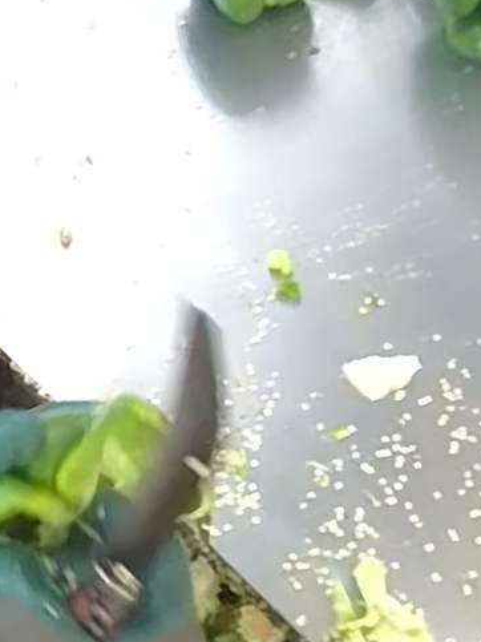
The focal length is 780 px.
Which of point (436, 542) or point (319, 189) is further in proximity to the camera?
point (319, 189)

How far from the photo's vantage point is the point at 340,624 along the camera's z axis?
0.43m

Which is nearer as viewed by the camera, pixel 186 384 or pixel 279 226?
pixel 186 384

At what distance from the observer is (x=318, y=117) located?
2.022ft

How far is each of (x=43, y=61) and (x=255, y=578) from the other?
0.41 meters

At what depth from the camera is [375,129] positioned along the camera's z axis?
0.61 meters

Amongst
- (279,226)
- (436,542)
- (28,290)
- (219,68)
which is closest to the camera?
(436,542)

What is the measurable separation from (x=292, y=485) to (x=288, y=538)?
1.31 inches

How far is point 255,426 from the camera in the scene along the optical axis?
483mm

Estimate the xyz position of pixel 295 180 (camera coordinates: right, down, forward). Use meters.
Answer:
(0.038, -0.099, 0.584)

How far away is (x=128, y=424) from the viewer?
0.33 meters

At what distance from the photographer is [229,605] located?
2.237 ft

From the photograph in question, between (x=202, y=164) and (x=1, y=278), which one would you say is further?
(x=202, y=164)

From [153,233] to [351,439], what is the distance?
0.637 feet

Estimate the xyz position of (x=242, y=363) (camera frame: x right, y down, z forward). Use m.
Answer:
(0.001, 0.028, 0.505)

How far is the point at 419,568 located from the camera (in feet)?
1.49

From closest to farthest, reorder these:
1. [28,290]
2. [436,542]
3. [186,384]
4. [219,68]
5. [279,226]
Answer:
[186,384], [436,542], [28,290], [279,226], [219,68]

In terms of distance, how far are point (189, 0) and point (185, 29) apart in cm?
3.0

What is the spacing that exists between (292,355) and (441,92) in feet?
0.87

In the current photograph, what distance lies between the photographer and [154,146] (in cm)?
58.0

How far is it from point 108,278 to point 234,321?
89 mm

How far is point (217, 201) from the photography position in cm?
56.5

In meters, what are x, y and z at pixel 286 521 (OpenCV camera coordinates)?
(0.028, 0.119, 0.456)
